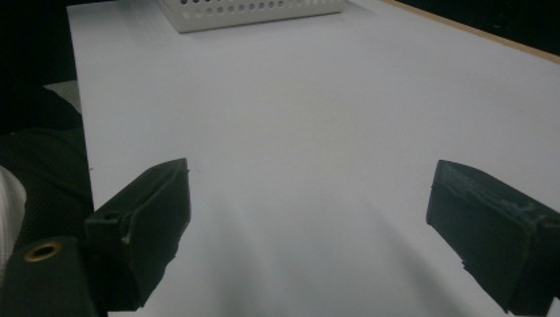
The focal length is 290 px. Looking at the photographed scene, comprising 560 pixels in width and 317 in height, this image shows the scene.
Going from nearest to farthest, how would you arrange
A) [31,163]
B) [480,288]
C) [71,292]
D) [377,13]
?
1. [71,292]
2. [480,288]
3. [31,163]
4. [377,13]

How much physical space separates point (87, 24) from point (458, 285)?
0.500m

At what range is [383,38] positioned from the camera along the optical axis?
0.385 metres

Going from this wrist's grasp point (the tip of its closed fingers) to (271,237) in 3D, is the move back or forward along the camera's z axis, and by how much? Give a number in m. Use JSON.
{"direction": "forward", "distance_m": 0.050}

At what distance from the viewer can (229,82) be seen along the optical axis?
28.7 centimetres

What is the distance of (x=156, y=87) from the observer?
0.276 metres

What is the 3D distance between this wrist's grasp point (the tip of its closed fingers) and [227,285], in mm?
72

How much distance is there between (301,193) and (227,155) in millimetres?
63

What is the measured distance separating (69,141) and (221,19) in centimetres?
23.8

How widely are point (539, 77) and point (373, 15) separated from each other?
240mm

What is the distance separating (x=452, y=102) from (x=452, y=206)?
0.763ft

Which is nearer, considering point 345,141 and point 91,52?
point 345,141

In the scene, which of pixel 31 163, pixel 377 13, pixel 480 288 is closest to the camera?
pixel 480 288

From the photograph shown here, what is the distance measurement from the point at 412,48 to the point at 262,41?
0.193 m

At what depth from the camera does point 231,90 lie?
0.909 feet

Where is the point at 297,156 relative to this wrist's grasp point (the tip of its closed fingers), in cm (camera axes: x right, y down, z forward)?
(0.5, -0.8, 9.9)

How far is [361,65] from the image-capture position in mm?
326

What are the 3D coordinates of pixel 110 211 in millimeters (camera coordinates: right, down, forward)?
(-37, 12, 62)

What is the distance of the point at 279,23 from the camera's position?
0.414 meters

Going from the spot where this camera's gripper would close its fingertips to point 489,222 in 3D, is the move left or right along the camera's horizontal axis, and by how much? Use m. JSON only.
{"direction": "right", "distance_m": 0.043}

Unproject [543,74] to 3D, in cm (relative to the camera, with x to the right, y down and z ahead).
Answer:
(29.7, -9.4, 32.1)

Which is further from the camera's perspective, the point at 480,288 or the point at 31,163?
the point at 31,163

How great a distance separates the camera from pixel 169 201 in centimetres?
7.7

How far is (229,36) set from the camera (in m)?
0.375

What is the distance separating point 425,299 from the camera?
0.139m

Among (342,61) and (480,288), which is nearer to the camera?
(480,288)

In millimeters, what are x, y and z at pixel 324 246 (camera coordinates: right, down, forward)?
(25, 49, 158)
